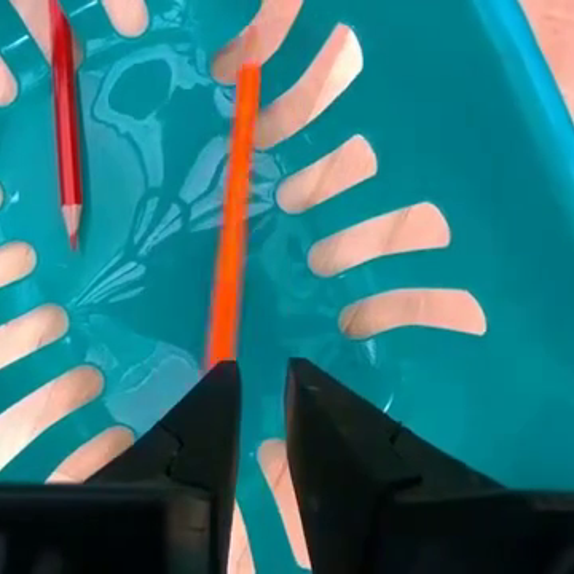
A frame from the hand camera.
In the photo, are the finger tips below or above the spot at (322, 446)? above
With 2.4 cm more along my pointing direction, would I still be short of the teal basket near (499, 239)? no
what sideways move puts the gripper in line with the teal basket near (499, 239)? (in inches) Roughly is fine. 2 in right
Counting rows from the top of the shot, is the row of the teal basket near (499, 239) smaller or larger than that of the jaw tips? smaller
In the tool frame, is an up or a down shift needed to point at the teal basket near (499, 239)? up
